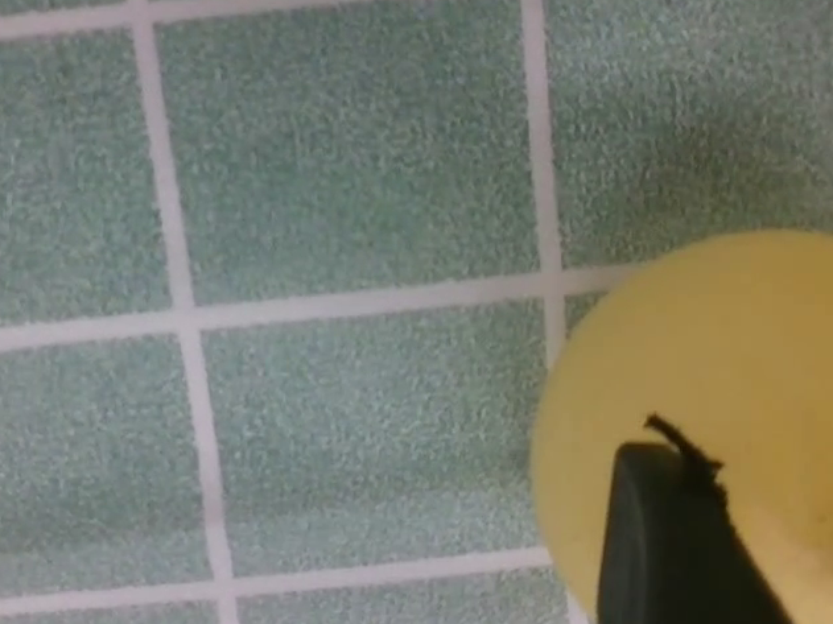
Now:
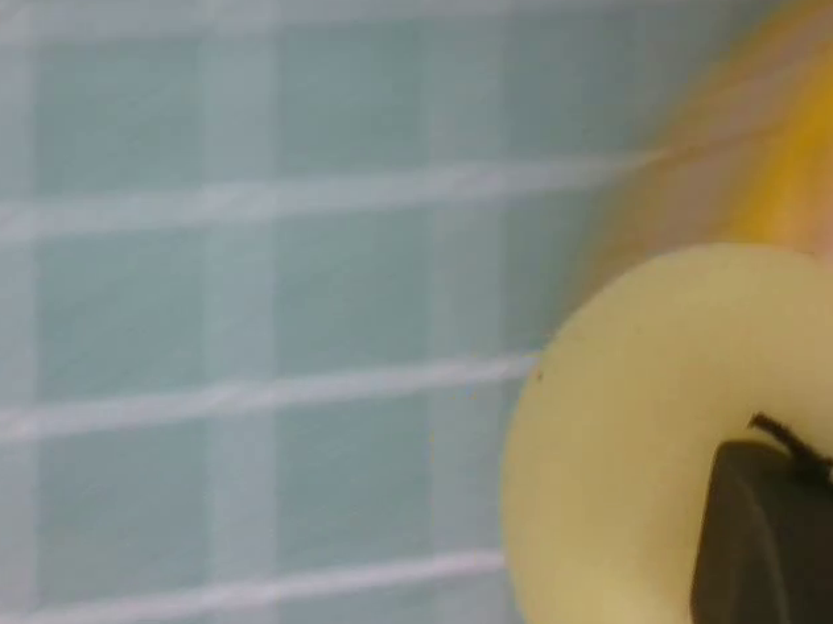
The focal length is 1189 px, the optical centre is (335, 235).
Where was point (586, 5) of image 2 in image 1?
out of view
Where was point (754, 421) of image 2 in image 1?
on the gripper
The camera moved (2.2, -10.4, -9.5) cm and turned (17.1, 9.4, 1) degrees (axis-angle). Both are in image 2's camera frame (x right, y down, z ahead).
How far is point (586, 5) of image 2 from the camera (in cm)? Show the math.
In image 1: out of view, so can't triangulate
Depth by eye ≈ 25.9 cm
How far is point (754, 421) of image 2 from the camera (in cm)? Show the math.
In image 1: it moves with the camera, so can't triangulate
Depth by eye ≈ 11.3 cm
